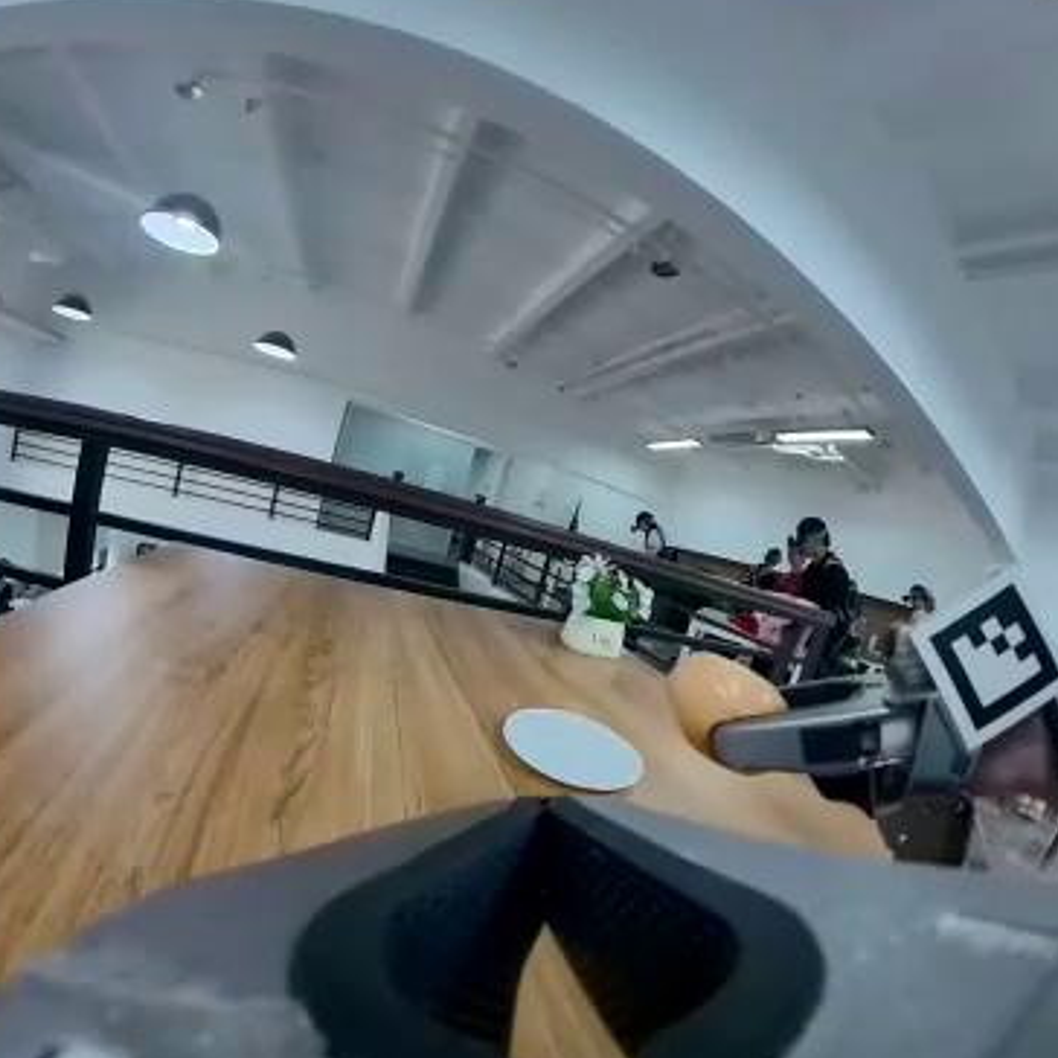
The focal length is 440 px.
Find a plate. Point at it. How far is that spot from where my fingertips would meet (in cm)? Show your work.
Where the fingertips would meet: pixel (553, 769), depth ≈ 11.0 cm
Plate: pixel (576, 745), depth ≈ 45.3 cm
Forward = object depth − fingertip depth = 45.3 − 11.0 = 34.3 cm
Right of the fingertips ≈ 5.0 cm
Down from the fingertips ≈ 13.9 cm
Distance = √(forward² + right² + down²) = √(34.3² + 5.0² + 13.9²) = 37.3 cm
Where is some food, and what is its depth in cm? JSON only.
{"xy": [725, 690], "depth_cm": 24.4}
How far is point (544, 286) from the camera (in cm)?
410.4
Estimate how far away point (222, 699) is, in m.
0.342
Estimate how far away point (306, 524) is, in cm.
545.7
